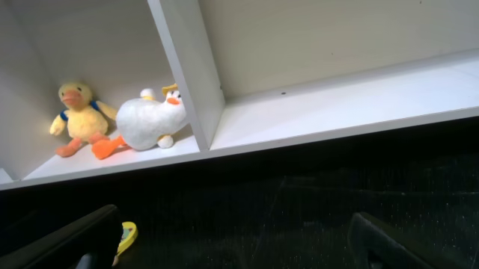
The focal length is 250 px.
1. If I widen the canvas only on the side opposite where the white bird plush at x=150, y=119 lies relative to the gripper, do I extend the left or right edge?
Right.
2. Which side of the white bird plush at x=150, y=119 do I nudge, left or right, so it ends up farther from the middle of the image?
Right.
3. If the camera pans left, will the yellow duck plush at x=82, y=119 drift toward the middle of the frame?
Yes.
